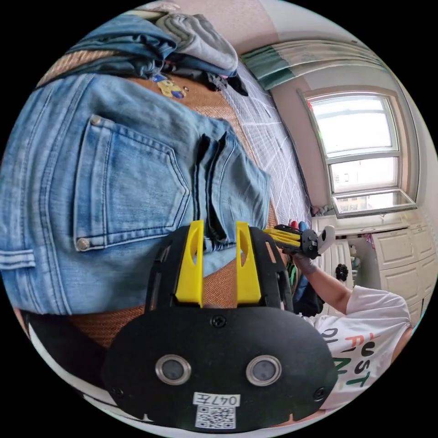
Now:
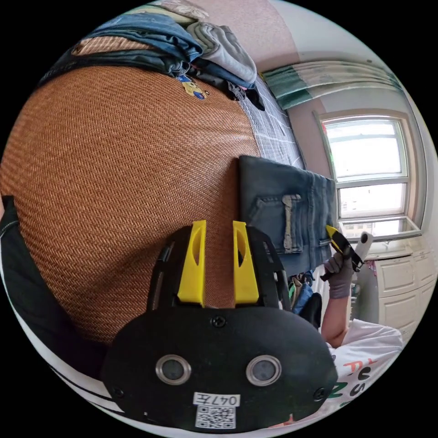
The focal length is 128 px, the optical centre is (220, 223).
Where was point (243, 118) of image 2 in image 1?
[227, 110]
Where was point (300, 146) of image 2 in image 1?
[286, 125]
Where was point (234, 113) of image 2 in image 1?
[218, 107]
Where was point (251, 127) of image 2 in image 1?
[236, 118]
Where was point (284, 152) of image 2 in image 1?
[272, 135]
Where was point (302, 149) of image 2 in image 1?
[289, 128]
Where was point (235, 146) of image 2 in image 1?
hidden
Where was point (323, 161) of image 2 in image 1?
[311, 139]
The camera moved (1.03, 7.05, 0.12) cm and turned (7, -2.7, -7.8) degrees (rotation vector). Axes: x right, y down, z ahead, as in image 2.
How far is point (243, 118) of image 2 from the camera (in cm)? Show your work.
Same point in image 1: (227, 110)
Lens distortion: too large to triangulate
Depth by eye ≈ 52.3 cm
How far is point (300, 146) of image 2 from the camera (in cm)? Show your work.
Same point in image 1: (286, 125)
Lens distortion: too large to triangulate
Depth by eye ≈ 212.9 cm
